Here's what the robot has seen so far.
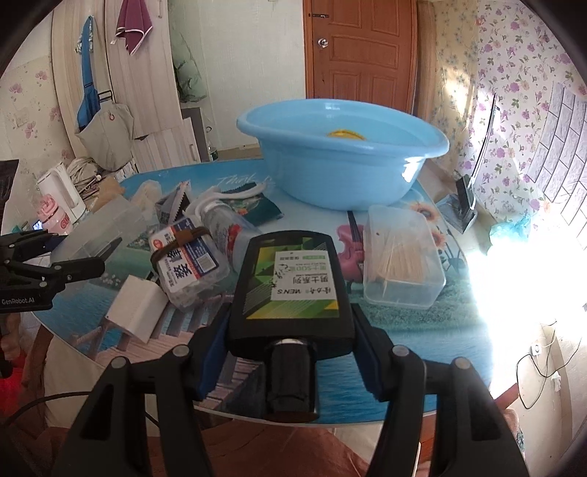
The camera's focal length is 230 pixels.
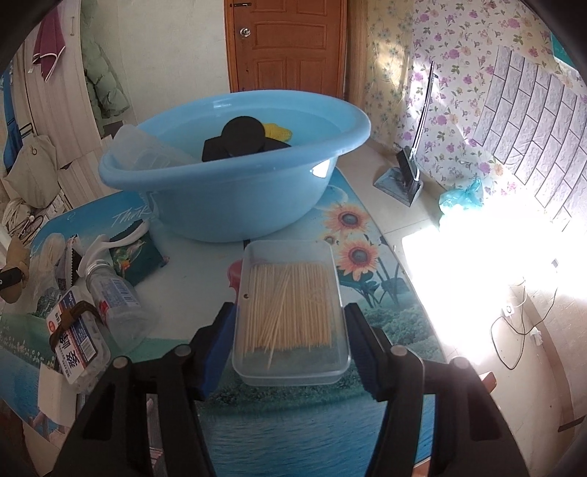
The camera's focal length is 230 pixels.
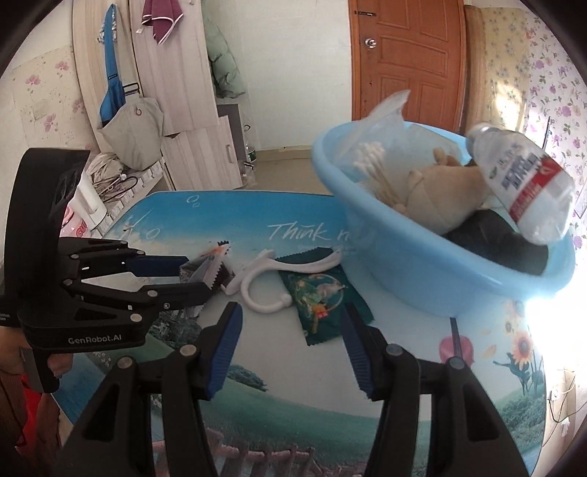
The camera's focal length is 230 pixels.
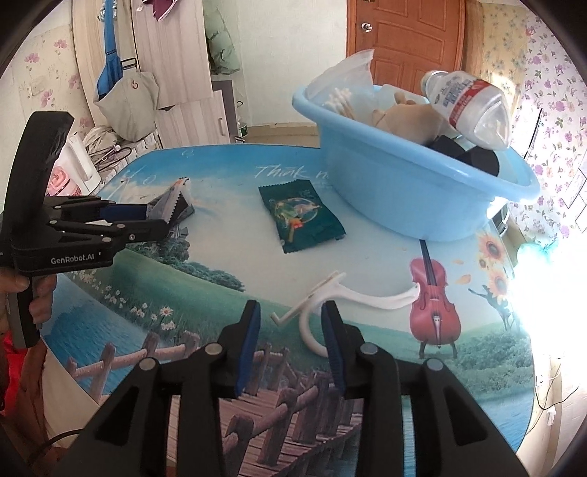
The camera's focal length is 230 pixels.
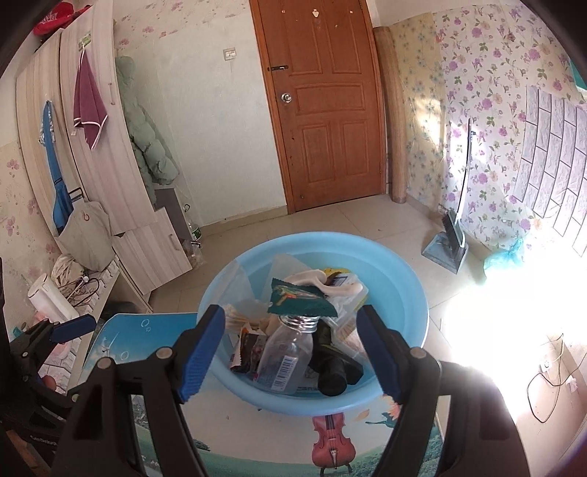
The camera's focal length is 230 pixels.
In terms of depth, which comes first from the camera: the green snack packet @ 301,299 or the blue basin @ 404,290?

Looks like the green snack packet.

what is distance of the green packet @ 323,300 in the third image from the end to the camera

Close to 6.3 in.

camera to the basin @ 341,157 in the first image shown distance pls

Around 6.7 in.

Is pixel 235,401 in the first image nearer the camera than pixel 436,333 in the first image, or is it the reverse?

It looks like pixel 235,401 in the first image is nearer.

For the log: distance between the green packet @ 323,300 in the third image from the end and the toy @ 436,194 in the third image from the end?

Roughly 4.3 in in a straight line.

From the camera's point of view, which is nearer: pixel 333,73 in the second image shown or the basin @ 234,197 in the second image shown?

Should be the basin @ 234,197 in the second image shown.

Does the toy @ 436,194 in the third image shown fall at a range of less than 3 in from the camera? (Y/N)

N.

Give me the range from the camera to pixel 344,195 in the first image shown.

About 8.3 in.

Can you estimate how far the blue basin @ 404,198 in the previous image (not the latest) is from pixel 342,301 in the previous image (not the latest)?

Straight line: 3.2 in.

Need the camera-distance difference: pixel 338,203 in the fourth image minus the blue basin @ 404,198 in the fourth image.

Just about 2.8 in.

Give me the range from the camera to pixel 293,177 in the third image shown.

54.5 in, roughly.

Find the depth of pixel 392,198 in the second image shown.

Pixel 392,198 in the second image shown sits about 44.8 in away.

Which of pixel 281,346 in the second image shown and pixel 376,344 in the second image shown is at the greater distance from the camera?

The farther one is pixel 281,346 in the second image shown.

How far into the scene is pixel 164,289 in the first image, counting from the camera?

About 5.9 in from the camera.

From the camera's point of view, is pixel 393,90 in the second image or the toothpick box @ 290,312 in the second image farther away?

Pixel 393,90 in the second image is more distant.

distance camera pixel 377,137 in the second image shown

Roughly 57.1 in.

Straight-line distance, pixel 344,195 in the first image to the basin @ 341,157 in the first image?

About 1.9 in apart.

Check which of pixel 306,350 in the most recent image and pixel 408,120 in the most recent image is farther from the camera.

Pixel 408,120 in the most recent image, I'd say.

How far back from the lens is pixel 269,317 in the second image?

The depth is 5.3 in.

